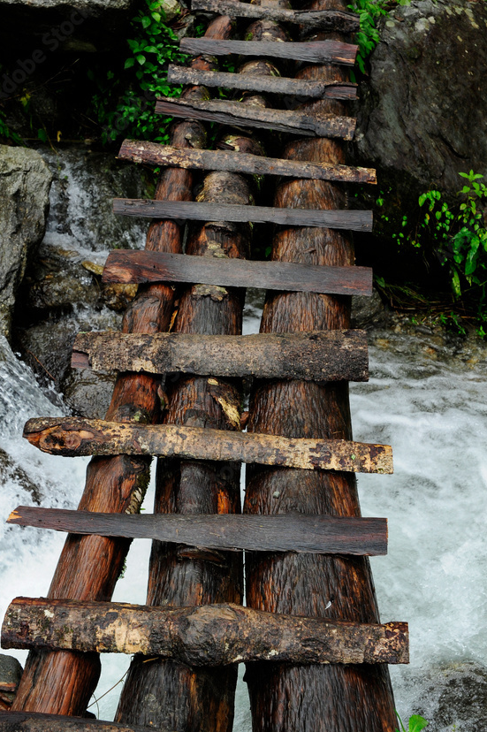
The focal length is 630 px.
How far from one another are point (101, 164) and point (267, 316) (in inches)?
130

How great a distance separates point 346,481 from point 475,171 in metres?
3.83

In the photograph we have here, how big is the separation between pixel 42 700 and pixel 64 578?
41 cm

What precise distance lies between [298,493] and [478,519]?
2153 mm

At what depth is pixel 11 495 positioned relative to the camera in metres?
3.80

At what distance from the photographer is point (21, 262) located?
4471mm

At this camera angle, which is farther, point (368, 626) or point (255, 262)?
point (255, 262)

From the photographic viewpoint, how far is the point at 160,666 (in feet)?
6.47

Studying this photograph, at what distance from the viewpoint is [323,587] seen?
219cm

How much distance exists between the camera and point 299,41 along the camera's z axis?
521 centimetres

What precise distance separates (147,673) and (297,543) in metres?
0.66

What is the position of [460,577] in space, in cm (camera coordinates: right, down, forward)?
(129, 125, 371)

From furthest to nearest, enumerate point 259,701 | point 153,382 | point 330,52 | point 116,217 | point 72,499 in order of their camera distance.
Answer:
point 116,217
point 330,52
point 72,499
point 153,382
point 259,701

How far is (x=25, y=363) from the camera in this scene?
4412 millimetres

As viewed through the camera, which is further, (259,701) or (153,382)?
(153,382)

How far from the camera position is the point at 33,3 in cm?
452

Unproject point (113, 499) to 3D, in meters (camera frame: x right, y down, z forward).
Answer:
(-0.51, 0.52, 2.46)

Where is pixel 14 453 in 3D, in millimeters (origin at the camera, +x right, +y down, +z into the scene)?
(-1464, 557, 4014)

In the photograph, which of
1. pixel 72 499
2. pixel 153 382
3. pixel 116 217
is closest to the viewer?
pixel 153 382

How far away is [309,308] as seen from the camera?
3218 millimetres

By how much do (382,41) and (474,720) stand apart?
5115mm

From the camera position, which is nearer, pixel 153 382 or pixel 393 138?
pixel 153 382

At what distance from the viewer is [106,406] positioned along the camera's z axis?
14.8ft
